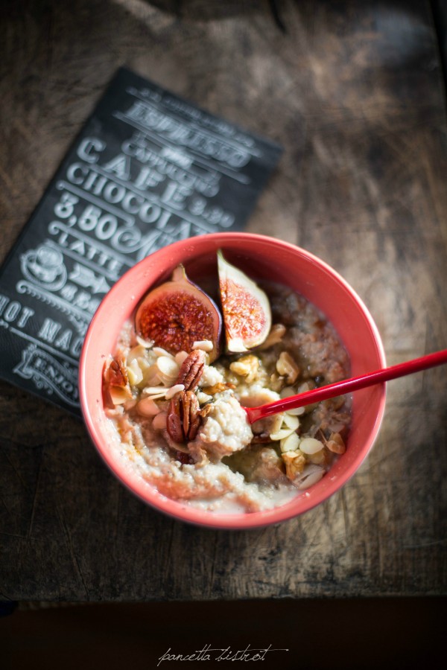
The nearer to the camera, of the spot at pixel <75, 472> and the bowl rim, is the bowl rim.
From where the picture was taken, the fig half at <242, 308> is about 41.2 centimetres away.
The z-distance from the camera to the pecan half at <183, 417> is 38.5 centimetres.
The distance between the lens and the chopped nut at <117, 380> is 39.6 centimetres.
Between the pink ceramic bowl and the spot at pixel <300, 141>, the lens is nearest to the pink ceramic bowl.
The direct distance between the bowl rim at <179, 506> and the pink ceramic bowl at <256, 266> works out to 12.7 centimetres.
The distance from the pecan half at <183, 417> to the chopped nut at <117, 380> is 3.7 centimetres.
